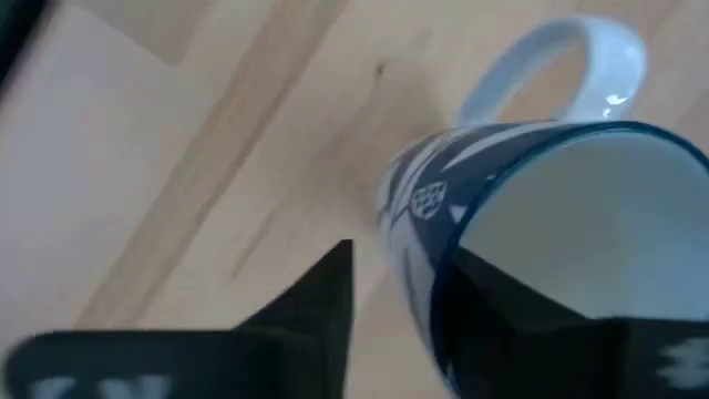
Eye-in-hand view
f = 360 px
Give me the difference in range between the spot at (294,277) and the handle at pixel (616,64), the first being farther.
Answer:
9.4 cm
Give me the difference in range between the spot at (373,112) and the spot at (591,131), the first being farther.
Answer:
9.3 cm
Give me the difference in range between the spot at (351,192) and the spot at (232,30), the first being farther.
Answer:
2.5 cm
